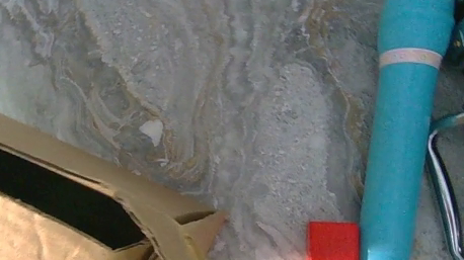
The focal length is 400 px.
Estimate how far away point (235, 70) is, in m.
0.316
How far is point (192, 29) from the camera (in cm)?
33.0
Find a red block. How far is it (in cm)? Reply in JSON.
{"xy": [332, 242], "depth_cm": 25.1}
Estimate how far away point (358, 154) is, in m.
0.285
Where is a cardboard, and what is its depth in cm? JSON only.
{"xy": [1, 203], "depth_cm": 14.4}
